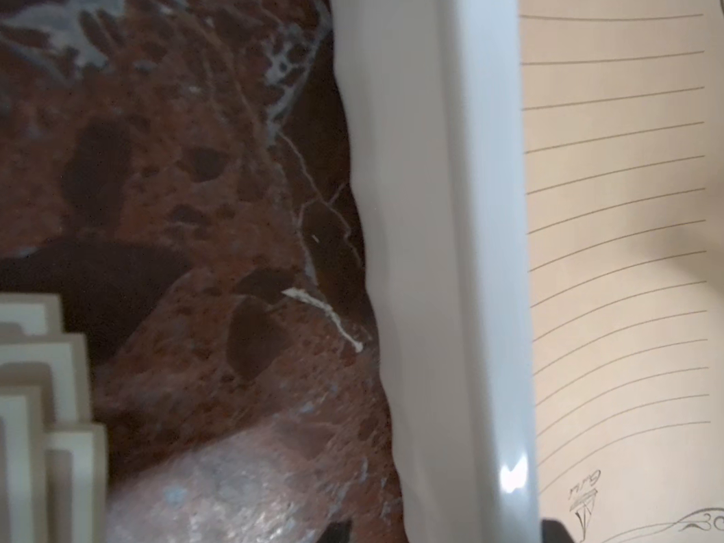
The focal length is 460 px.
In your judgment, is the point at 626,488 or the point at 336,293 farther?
the point at 626,488

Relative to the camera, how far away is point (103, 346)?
102 mm

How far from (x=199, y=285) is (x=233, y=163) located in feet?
0.085

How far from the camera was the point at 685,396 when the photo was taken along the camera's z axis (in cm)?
18.2

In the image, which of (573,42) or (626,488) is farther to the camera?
(626,488)

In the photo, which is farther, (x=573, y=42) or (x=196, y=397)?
(x=573, y=42)

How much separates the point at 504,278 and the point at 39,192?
8.5 cm

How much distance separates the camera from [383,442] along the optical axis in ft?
0.446

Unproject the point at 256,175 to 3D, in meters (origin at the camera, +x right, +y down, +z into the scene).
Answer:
(-0.022, -0.020, 0.110)

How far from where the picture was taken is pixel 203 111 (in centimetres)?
10.3

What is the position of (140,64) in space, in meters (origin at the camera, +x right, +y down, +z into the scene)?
(-0.041, -0.037, 0.098)

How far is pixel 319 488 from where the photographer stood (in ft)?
0.422

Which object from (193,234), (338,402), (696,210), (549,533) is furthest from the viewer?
(696,210)

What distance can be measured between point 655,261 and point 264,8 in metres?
0.160

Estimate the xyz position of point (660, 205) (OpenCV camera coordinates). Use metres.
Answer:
(0.118, -0.025, 0.165)

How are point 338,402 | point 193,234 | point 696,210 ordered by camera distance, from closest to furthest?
1. point 193,234
2. point 338,402
3. point 696,210

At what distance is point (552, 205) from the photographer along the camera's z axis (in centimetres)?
14.4

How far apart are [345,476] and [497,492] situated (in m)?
0.081

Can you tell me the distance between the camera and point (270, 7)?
106 mm

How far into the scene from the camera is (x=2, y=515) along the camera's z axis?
94mm

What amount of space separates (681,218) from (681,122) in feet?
0.116

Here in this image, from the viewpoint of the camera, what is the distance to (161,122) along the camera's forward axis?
0.329 feet

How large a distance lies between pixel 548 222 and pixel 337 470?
9.7 cm
